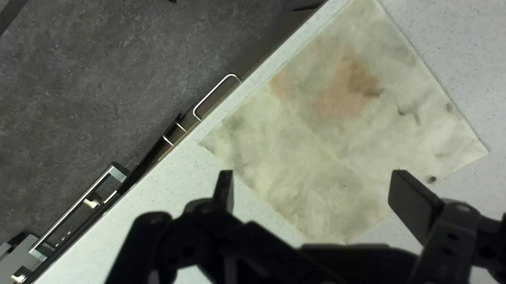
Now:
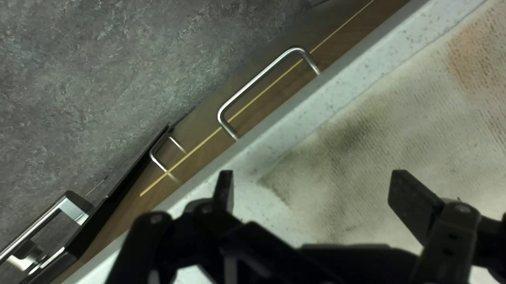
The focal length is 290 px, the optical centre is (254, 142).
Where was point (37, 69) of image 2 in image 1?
[80, 73]
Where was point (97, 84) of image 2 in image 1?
[125, 82]
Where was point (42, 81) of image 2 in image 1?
[84, 82]
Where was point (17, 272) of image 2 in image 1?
[89, 210]
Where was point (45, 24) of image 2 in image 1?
[83, 37]
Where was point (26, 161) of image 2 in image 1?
[76, 145]
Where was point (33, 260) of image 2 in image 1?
[97, 202]
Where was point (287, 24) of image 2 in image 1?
[274, 23]
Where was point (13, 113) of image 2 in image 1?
[64, 108]
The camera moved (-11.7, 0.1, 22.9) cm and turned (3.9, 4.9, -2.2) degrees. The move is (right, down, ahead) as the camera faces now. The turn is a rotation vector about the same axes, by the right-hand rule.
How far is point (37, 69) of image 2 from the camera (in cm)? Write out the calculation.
In image 1: (80, 73)
Lens distortion: small
Corrected for the turn = (80, 73) rotated by (-3.9, -4.9, 2.2) degrees = (50, 83)
Parallax in y = 83 − 69 = 14 px
Pixels from centre = 83 − 142 = -59 px
Depth = (focal length × move down − pixels from centre × move ahead) / parallax = (290 × 0.1 − (-59) × 22.9) / 14 = (29 − (-1351.1)) / 14 = 1380.1 / 14 = 98.6 cm
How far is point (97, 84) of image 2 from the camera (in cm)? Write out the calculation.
In image 1: (125, 82)
Lens distortion: small
Corrected for the turn = (125, 82) rotated by (-3.9, -4.9, 2.2) degrees = (98, 95)
Parallax in y = 95 − 84 = 11 px
Pixels from centre = 95 − 142 = -47 px
Depth = (focal length × move down − pixels from centre × move ahead) / parallax = (290 × 0.1 − (-47) × 22.9) / 11 = (29 − (-1076.3)) / 11 = 1105.3 / 11 = 100.5 cm
